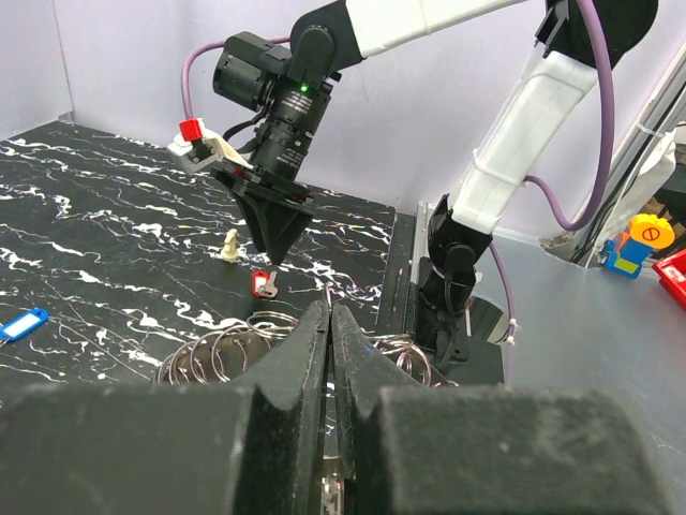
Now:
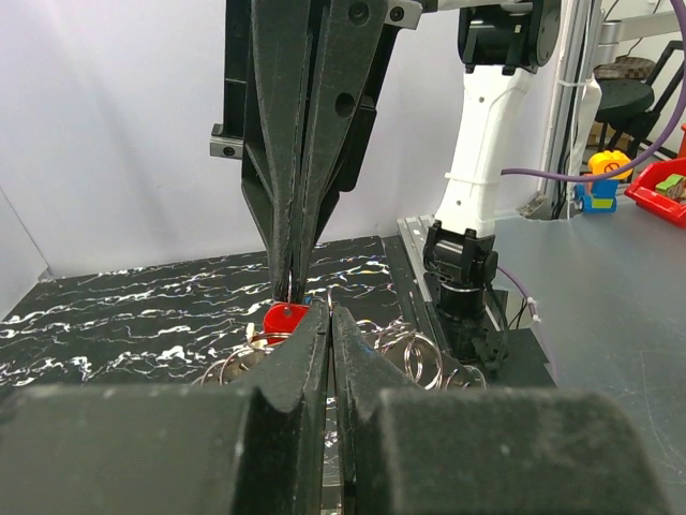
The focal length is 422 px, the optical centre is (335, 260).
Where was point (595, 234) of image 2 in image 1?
[605, 291]
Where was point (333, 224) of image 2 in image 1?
[357, 180]
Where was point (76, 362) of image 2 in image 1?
[58, 200]
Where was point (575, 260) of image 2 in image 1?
[574, 305]
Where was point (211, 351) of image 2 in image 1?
[187, 241]
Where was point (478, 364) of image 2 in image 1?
[433, 355]
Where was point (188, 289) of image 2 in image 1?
[192, 180]
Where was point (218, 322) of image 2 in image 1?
[205, 219]
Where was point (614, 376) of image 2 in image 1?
hidden
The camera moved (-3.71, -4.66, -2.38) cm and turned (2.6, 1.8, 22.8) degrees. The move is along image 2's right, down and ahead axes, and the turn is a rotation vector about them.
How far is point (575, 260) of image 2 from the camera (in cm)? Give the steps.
Same point in image 1: (574, 305)
Lens distortion: small
Corrected for the turn = (574, 305) rotated by (-2.6, -1.8, -22.8) degrees = (560, 231)
Parallax in y = 231 − 260 = -29 px
Pixels from centre = 231 − 260 = -29 px
Depth = (focal length × move down − pixels from centre × move ahead) / parallax = (422 × (-4.66) − (-29) × (-2.38)) / (-29) = (-1966.52 − 69.02) / (-29) = -2035.54 / (-29) = 70.2 cm
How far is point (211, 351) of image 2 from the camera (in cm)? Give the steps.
Same point in image 1: (187, 241)
Lens distortion: small
Corrected for the turn = (187, 241) rotated by (-2.6, -1.8, -22.8) degrees = (180, 322)
Parallax in x = 180 − 211 = -31 px
Pixels from centre = 180 − 335 = -155 px
Depth = (focal length × move right − pixels from centre × move ahead) / parallax = (422 × (-3.71) − (-155) × (-2.38)) / (-31) = (-1565.62 − 368.9) / (-31) = -1934.52 / (-31) = 62.4 cm
